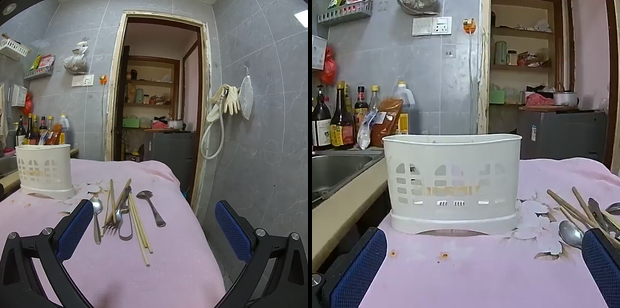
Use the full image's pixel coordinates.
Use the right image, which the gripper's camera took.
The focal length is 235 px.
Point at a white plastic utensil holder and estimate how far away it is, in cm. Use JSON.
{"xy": [453, 181], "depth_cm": 28.6}
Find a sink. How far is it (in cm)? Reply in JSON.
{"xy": [324, 171], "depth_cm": 71.7}
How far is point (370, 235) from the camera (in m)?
0.095
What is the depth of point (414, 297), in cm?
19.1
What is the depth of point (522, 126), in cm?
166.6
